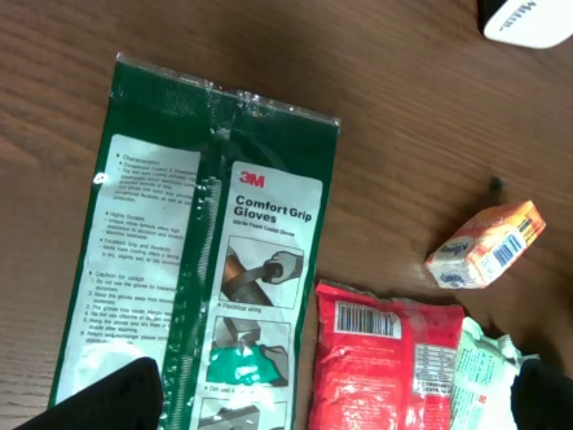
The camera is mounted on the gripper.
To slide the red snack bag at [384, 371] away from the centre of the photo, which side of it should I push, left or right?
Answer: left
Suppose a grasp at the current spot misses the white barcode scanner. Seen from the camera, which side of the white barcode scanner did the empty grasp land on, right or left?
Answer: left
